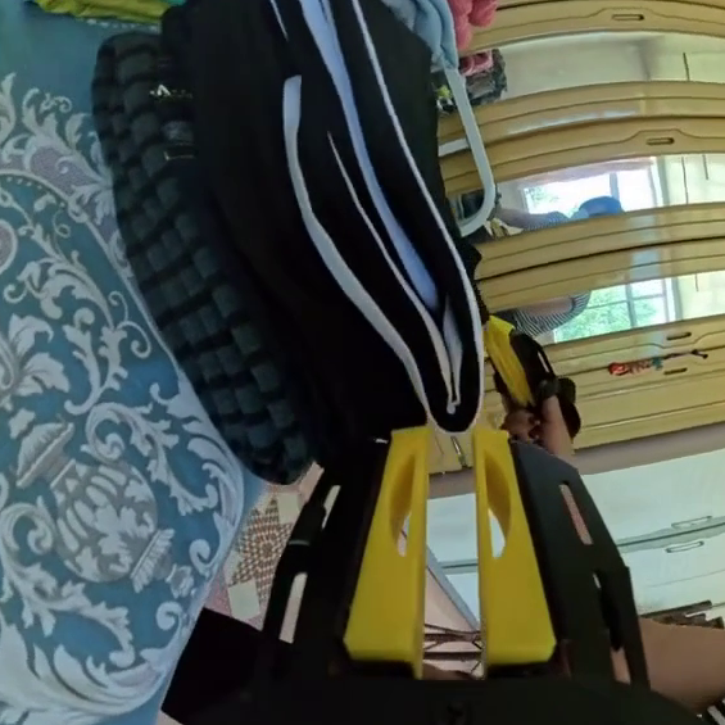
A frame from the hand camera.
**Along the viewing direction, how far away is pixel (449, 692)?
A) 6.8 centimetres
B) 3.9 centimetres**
B)

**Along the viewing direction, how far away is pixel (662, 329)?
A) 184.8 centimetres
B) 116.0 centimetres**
B)

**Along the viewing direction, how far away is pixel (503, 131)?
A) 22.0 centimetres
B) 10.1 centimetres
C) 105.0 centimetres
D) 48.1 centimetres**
C)

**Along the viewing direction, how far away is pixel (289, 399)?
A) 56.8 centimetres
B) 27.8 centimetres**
B)

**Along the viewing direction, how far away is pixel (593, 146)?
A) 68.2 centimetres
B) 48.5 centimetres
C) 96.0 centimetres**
C)

